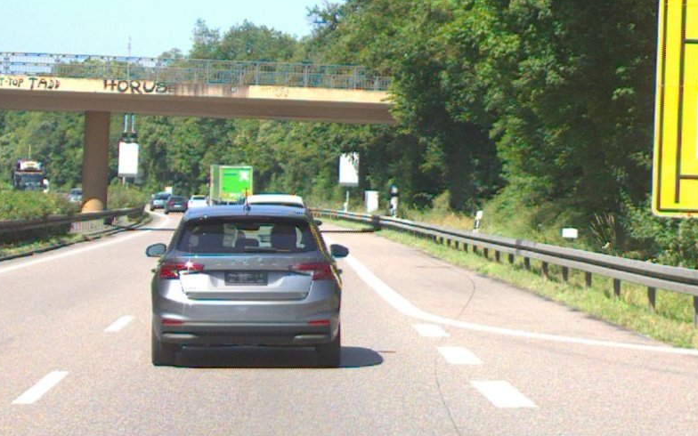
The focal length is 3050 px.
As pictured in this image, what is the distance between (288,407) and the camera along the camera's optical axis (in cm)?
2178

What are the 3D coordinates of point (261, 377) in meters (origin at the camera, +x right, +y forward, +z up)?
(-0.72, 25.30, -1.32)

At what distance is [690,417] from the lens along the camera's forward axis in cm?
2127

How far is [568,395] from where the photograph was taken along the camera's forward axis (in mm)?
23349

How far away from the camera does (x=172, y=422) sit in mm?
20390

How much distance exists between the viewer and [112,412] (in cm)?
2131

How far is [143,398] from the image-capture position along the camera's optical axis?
22575mm

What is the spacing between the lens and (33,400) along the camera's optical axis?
2224 cm

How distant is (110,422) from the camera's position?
67.1ft

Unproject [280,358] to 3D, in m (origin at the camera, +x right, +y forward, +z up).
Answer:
(-0.63, 28.15, -1.28)

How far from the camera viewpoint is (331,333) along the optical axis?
25.7 meters
